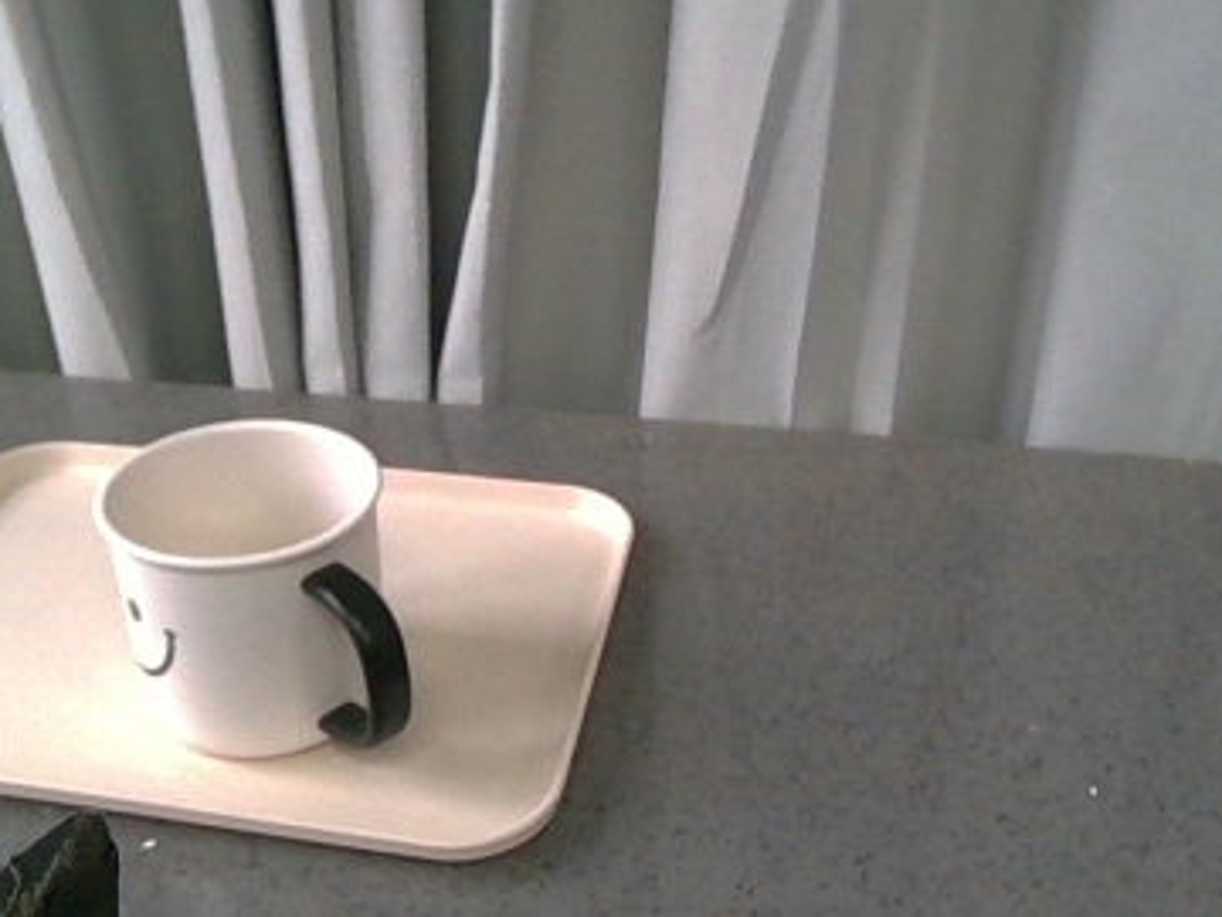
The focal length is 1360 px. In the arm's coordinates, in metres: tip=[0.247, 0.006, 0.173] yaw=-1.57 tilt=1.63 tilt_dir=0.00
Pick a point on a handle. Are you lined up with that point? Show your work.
Handle: at (358, 725)
Going straight down, the gripper lands: below the image
Offset right in the image: about -0.081 m
Offset up in the image: about 0.298 m
Image right, in the arm's axes = (cos(yaw), sin(yaw)) = (cos(-1.57), sin(-1.57)) = (0.001, -1.000)
Image up, in the arm's axes = (-sin(yaw), cos(yaw)) = (1.000, 0.001)
Move = offset right * image right + offset up * image up = -0.081 * (0.001, -1.000) + 0.298 * (1.000, 0.001) = (0.298, 0.081) m
New position = tip + move = (0.247, 0.006) + (0.298, 0.081) = (0.545, 0.087) m
Length of the move = sqrt(0.298^2 + 0.081^2) = 0.309 m
Lined up (within 0.02 m)? 0.309 >= 0.02, so no
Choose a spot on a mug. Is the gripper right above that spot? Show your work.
Mug: at (239, 524)
Going straight down, the gripper lands: below the image
Offset right in the image: about -0.130 m
Offset up in the image: about 0.365 m
Image right, in the arm's axes = (cos(yaw), sin(yaw)) = (cos(-1.57), sin(-1.57)) = (0.001, -1.000)
Image up, in the arm's axes = (-sin(yaw), cos(yaw)) = (1.000, 0.001)
Move = offset right * image right + offset up * image up = -0.130 * (0.001, -1.000) + 0.365 * (1.000, 0.001) = (0.365, 0.130) m
New position = tip + move = (0.247, 0.006) + (0.365, 0.130) = (0.612, 0.136) m
Length of the move = sqrt(0.365^2 + 0.130^2) = 0.387 m
Lined up (within 0.02 m)? 0.387 >= 0.02, so no
